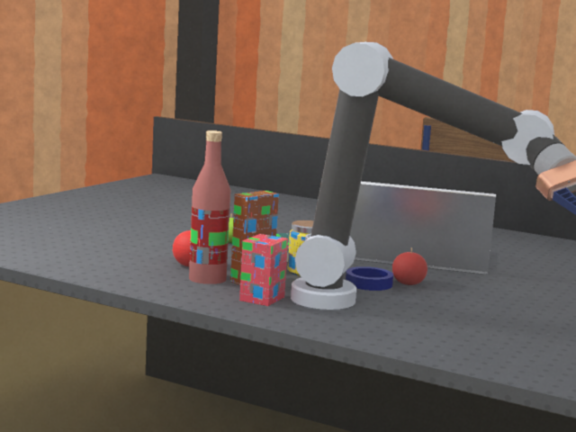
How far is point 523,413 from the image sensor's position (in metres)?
2.759

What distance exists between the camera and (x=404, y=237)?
2.207 metres

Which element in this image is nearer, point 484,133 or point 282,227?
point 484,133

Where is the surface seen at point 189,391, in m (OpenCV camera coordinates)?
(-0.319, 0.570, 3.261)

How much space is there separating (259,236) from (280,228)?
24.59 inches

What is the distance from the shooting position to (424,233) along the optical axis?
7.183 feet

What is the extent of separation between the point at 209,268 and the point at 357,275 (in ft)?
0.993

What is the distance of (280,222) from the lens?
2.617 metres

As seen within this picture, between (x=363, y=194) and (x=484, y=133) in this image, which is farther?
(x=363, y=194)

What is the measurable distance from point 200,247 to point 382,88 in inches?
19.16

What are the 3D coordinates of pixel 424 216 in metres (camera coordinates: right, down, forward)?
(0.293, 0.001, 2.164)

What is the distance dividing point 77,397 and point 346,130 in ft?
5.585

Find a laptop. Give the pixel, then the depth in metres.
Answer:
(424,226), 2.178 metres

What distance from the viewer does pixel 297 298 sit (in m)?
1.900

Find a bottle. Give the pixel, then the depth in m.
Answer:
(210, 218), 1.984 m

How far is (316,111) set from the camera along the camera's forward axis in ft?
18.410

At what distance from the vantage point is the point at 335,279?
1.870m

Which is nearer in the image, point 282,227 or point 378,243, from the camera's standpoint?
point 378,243

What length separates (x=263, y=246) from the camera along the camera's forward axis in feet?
6.137
